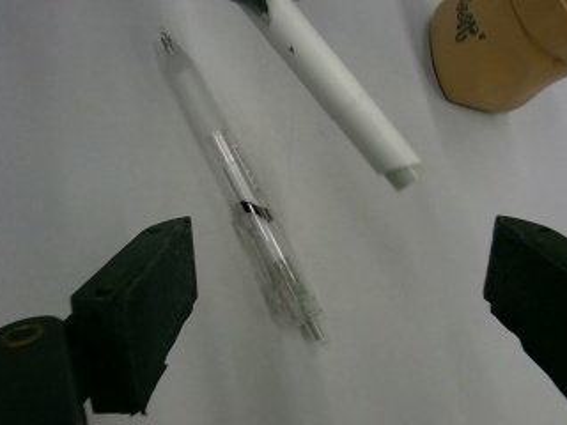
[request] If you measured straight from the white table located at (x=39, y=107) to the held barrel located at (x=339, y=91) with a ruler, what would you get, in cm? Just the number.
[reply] 11.3
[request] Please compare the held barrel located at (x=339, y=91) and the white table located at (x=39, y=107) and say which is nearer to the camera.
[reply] held barrel
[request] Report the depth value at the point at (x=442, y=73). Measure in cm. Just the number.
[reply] 22.7
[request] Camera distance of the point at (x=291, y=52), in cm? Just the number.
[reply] 11.2
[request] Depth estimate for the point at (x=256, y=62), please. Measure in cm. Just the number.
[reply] 18.9
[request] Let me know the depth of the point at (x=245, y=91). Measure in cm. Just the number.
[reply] 18.3
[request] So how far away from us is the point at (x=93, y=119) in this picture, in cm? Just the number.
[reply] 15.3
